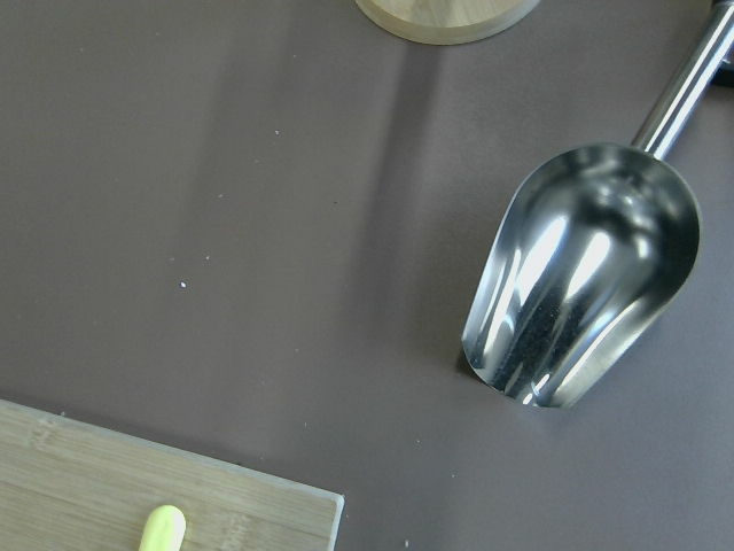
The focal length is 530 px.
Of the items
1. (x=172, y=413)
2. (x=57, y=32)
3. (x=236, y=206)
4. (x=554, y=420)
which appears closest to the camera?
(x=554, y=420)

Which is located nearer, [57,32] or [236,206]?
[236,206]

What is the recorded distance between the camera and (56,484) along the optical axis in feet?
1.023

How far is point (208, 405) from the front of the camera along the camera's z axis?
0.327 m

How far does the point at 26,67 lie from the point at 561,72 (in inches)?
15.22

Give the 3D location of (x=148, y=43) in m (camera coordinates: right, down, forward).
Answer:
(-0.161, -0.169, 0.388)

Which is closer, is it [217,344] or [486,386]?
[486,386]

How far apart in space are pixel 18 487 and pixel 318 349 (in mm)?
195

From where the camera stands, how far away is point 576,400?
28.3 cm

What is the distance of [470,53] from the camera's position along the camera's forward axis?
1.165 feet

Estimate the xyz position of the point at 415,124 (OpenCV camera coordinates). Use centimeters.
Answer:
(3.1, -9.8, 34.9)

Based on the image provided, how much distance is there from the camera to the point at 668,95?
28.1cm

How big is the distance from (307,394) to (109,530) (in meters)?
0.135

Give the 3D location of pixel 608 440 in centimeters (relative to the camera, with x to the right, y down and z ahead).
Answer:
(13.4, 9.3, 29.5)

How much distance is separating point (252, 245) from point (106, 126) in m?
0.145

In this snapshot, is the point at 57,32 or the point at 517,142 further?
the point at 57,32

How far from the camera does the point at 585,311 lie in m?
0.288

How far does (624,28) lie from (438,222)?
0.178m

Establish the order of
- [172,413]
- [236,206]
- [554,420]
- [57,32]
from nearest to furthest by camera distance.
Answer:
[554,420], [172,413], [236,206], [57,32]

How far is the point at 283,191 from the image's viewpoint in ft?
1.150

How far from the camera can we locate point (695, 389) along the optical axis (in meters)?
0.295

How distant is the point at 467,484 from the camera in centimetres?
30.0

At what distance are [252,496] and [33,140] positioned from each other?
0.971 feet
